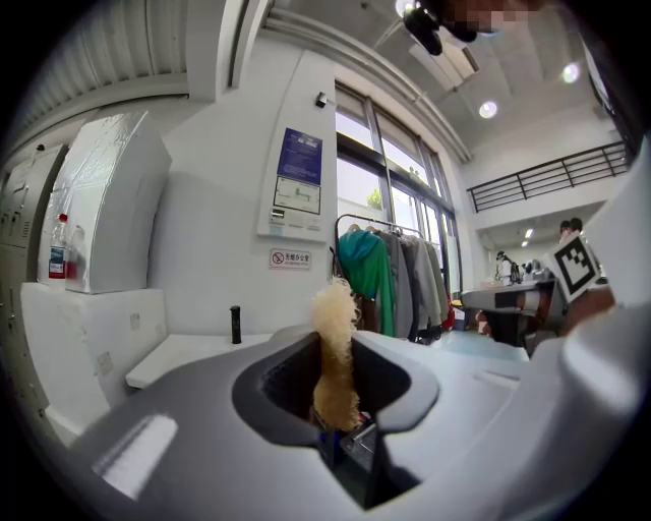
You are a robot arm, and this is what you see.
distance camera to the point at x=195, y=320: 0.598 metres.
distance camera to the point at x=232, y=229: 0.736 metres.
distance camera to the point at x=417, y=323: 0.925 metres.
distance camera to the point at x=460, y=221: 3.057 metres.
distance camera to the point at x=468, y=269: 2.892 metres.
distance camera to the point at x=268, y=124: 0.853 metres.
